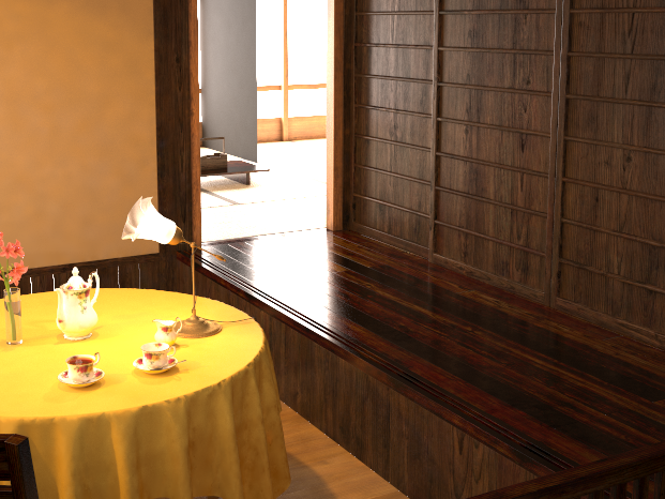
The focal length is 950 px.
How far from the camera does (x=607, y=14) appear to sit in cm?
410

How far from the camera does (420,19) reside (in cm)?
532

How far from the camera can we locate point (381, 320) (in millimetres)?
4401

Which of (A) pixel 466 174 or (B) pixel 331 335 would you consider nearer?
(B) pixel 331 335

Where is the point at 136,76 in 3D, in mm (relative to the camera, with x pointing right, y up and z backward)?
(-1113, 980, -5284)

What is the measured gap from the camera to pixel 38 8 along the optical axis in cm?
492

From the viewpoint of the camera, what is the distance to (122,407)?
9.09ft

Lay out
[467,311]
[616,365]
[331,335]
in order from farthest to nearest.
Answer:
1. [467,311]
2. [331,335]
3. [616,365]

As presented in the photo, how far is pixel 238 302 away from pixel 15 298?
1.80 m

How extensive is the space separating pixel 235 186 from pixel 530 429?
190 inches

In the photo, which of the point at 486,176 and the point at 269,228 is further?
the point at 269,228

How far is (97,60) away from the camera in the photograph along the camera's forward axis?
203 inches

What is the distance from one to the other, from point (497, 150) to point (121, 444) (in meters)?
2.75

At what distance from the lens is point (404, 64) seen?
217 inches

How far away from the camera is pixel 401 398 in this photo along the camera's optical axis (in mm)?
3696

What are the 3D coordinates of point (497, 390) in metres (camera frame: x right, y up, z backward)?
(0.61, -0.52, -3.62)

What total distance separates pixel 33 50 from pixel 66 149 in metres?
0.57

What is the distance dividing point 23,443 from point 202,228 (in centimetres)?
432

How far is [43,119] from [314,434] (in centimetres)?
228

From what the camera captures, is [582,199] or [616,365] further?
[582,199]

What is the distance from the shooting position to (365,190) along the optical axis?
6.04m

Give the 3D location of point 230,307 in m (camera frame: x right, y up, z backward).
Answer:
(-0.40, -0.23, -3.71)

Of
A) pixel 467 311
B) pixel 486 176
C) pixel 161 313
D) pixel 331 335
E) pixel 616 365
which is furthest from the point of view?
pixel 486 176
